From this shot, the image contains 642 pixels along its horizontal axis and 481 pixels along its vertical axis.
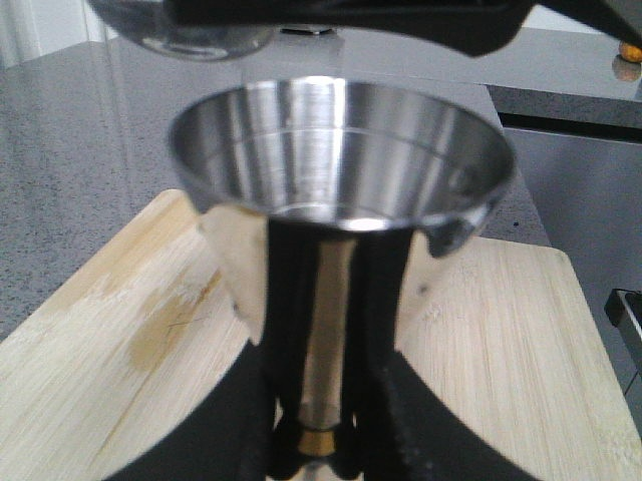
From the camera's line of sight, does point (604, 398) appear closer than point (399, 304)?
No

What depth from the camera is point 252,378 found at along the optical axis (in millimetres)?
85

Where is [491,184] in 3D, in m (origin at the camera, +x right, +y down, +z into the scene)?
(0.032, -0.007, 0.094)

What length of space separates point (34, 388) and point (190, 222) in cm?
13.8

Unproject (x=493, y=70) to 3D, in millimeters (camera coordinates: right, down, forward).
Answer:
(284, -248, 825)

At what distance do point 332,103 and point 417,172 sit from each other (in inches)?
1.03

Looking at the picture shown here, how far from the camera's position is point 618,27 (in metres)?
0.098

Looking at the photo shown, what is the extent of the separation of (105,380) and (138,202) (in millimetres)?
189

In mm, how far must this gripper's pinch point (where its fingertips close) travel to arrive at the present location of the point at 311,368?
38

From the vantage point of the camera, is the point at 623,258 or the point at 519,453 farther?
the point at 623,258

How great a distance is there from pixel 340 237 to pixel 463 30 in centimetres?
6.3

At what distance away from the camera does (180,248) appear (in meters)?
0.298

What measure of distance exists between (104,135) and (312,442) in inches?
18.21

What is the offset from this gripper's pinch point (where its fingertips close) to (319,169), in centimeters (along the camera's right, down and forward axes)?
(0.0, -4.6, 0.8)

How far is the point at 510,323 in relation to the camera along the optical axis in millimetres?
262

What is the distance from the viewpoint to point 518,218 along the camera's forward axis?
0.397m

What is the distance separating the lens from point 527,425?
0.208 m

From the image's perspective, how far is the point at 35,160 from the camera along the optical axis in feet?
1.392

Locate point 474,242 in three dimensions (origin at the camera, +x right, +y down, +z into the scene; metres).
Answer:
(0.101, 0.014, 0.327)

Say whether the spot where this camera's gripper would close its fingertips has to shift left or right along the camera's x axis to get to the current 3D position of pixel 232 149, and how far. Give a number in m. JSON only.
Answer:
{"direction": "left", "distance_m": 0.019}

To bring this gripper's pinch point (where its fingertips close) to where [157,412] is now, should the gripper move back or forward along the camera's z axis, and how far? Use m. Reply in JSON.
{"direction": "forward", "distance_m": 0.085}

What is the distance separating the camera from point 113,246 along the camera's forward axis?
11.65 inches

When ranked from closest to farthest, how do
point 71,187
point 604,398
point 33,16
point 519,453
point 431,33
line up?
point 431,33 → point 519,453 → point 604,398 → point 71,187 → point 33,16

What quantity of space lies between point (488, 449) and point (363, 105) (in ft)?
0.253

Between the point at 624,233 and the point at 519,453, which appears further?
the point at 624,233

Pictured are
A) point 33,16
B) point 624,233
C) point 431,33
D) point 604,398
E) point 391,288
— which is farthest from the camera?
point 624,233

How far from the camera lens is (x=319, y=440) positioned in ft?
0.288
